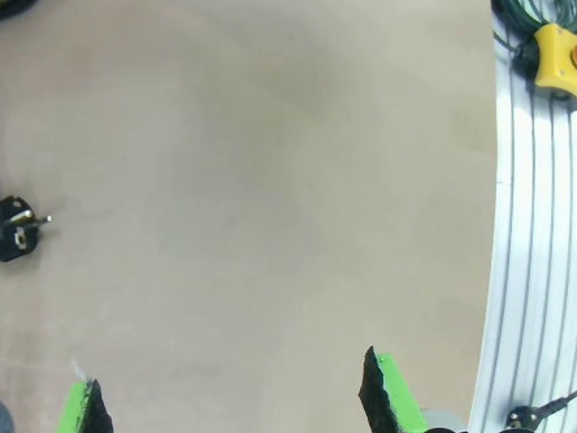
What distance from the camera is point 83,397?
0.360ft

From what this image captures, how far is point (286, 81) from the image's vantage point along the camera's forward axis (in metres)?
0.31

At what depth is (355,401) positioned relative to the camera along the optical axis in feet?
0.93

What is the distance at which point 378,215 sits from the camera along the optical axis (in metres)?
0.30

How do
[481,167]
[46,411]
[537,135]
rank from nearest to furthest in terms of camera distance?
[46,411]
[481,167]
[537,135]

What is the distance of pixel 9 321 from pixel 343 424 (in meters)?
0.23

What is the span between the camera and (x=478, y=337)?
0.30 m

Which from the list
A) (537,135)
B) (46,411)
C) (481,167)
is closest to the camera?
(46,411)

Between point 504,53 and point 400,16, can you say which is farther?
point 504,53

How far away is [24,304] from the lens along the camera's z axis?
264 mm

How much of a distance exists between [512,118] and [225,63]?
352 mm

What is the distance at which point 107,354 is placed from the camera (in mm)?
268

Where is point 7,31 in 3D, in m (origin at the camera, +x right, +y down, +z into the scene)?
(-0.202, -0.143, 0.287)

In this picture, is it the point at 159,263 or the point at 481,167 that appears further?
the point at 481,167

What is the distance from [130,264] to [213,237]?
2.14 inches

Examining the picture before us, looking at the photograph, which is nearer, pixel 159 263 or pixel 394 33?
pixel 159 263

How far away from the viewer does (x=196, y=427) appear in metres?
0.27

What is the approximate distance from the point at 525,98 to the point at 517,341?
276mm

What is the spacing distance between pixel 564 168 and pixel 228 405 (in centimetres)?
46.0

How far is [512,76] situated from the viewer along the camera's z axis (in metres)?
0.50

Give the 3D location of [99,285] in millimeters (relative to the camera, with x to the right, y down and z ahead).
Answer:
(-116, 41, 273)

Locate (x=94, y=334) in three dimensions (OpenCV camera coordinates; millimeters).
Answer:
(-120, 72, 268)

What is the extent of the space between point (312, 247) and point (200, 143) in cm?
9.6
